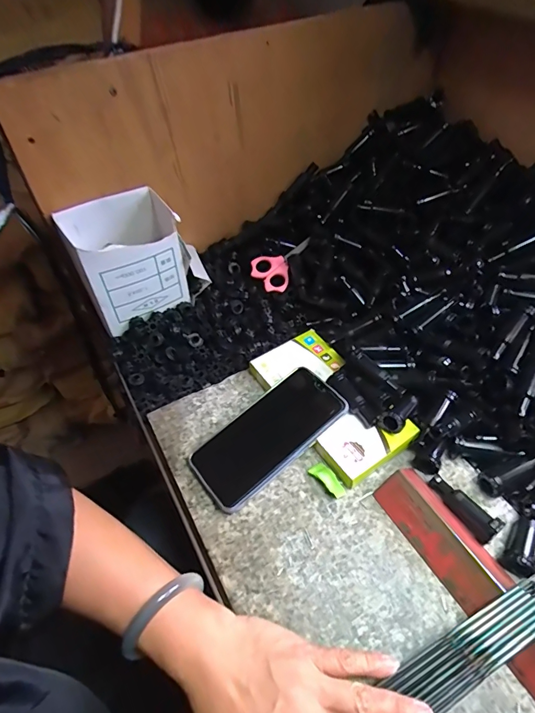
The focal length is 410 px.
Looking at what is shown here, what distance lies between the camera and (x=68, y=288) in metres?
0.973

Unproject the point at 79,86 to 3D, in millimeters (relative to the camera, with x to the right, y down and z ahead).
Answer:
(-188, -271, 414)

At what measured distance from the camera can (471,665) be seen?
0.286m

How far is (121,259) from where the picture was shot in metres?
0.469

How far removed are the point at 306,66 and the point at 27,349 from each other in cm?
88.8

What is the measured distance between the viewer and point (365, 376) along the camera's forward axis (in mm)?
432

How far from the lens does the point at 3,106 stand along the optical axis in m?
0.387

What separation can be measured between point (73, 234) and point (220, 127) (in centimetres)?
22.3

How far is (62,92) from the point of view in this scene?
40.6 cm

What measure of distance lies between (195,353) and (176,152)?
0.249 metres

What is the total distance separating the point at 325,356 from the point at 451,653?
0.962ft

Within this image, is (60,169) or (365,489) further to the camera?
(60,169)

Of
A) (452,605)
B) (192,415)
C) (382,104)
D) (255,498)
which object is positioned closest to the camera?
(452,605)

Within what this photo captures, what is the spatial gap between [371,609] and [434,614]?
4.9 centimetres

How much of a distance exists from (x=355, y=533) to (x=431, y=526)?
0.065m

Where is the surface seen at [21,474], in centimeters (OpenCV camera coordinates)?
(-18.8, 9.0, 31.4)

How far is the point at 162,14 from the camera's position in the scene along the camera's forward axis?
0.655 m

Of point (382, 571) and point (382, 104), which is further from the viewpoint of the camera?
point (382, 104)

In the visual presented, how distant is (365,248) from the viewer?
0.586 meters

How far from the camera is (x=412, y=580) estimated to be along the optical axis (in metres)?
0.342

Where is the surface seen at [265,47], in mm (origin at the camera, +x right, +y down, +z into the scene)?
(-2, -362, 483)

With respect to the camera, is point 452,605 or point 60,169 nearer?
point 452,605

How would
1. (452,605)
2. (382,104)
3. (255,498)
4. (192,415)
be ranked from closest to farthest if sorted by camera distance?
1. (452,605)
2. (255,498)
3. (192,415)
4. (382,104)
